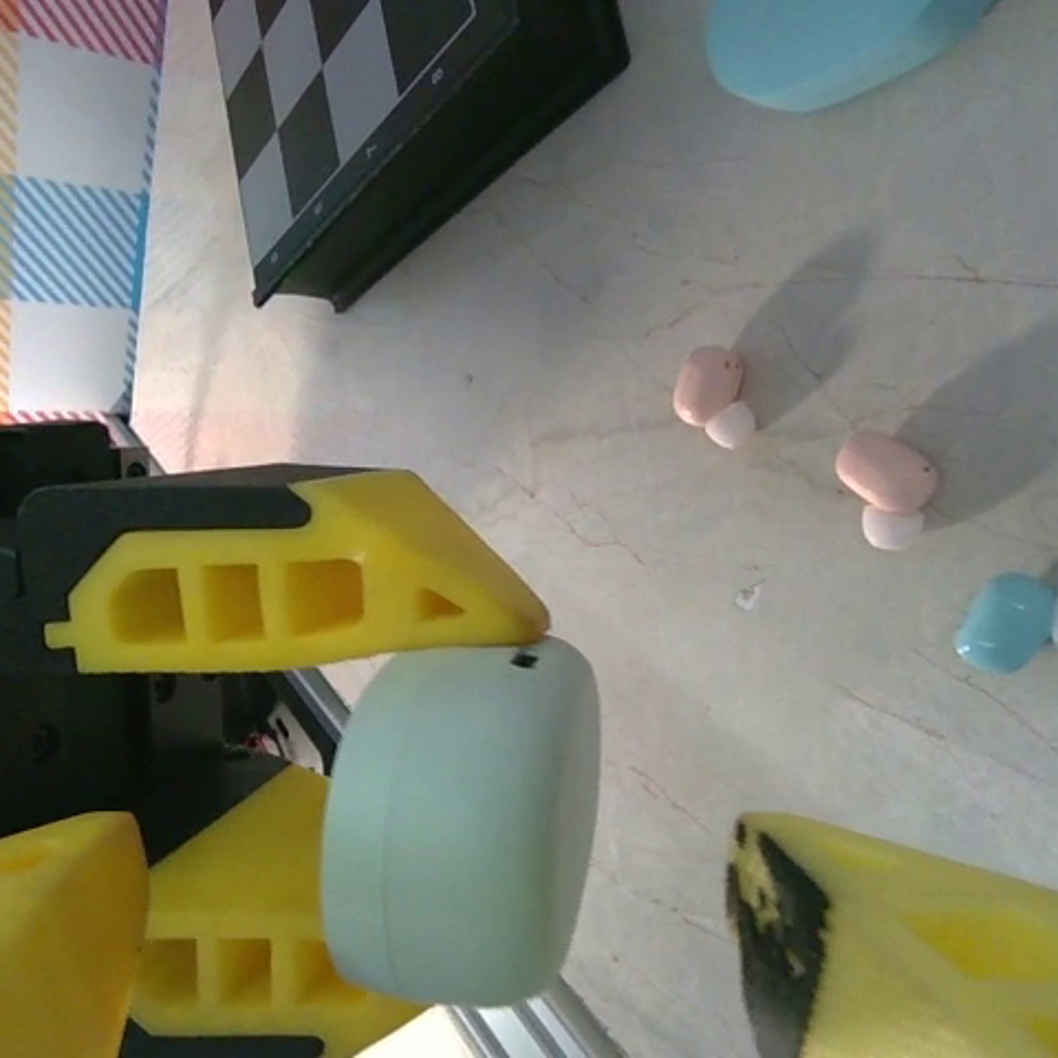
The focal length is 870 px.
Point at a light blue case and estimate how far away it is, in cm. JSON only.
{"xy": [801, 56], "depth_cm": 18.6}
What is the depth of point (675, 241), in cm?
24.5
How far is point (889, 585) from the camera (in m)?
0.203
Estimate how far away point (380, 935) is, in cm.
10.2
